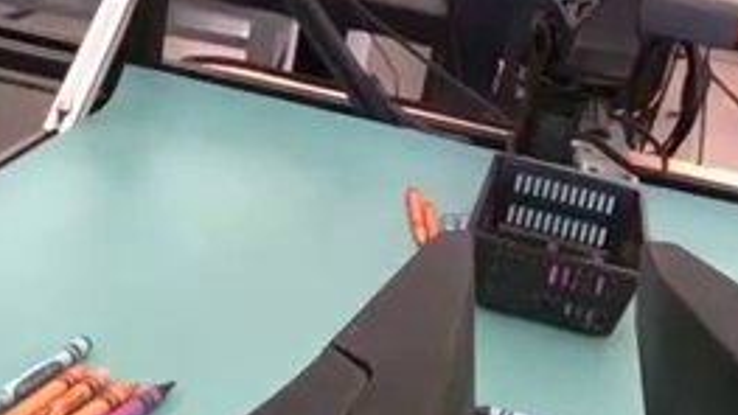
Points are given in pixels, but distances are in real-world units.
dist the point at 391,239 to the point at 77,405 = 9.9 inches
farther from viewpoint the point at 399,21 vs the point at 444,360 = the point at 399,21
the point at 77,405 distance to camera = 16.3 inches
